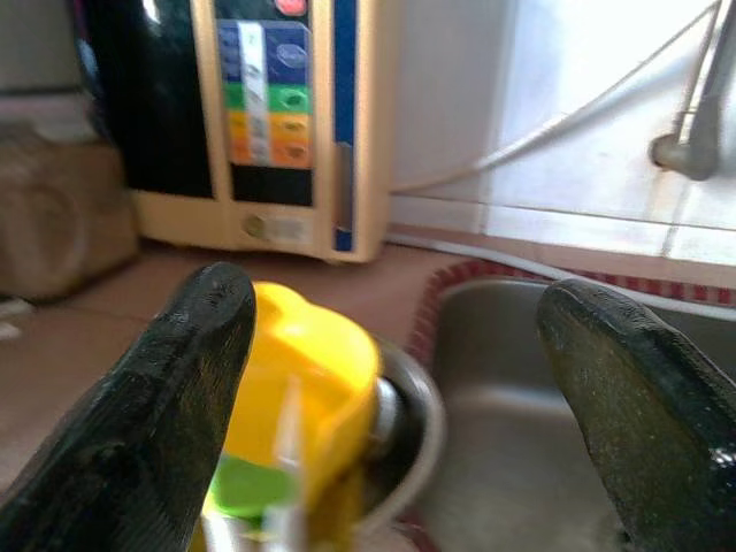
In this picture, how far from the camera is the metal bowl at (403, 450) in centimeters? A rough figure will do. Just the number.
22

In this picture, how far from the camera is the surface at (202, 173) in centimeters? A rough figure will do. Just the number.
38

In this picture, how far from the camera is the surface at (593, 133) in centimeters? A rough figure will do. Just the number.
47

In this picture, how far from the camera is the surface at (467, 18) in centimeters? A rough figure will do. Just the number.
45

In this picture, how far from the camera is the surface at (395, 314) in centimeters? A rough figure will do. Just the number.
37

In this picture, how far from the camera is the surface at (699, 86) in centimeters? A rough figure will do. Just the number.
41

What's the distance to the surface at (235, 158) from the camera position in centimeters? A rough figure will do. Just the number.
37

